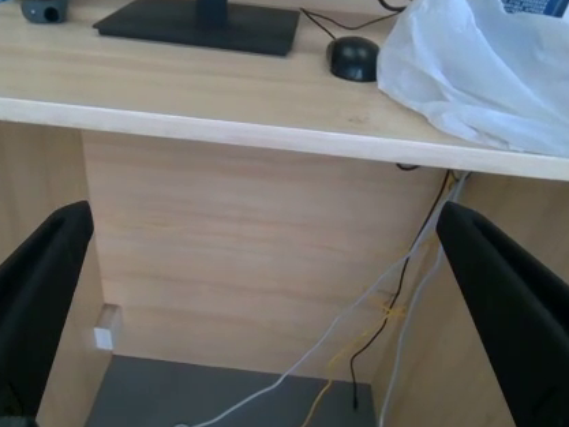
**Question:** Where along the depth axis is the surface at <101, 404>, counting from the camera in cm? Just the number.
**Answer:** 107.9

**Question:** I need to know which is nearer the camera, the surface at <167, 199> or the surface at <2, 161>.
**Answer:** surface at <2, 161>

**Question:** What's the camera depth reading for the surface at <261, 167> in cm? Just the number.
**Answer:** 88.7

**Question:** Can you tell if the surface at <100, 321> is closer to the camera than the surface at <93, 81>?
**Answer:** no

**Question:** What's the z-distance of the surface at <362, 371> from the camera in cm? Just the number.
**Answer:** 121.3

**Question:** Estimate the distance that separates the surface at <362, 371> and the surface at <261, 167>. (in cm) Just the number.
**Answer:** 66.7

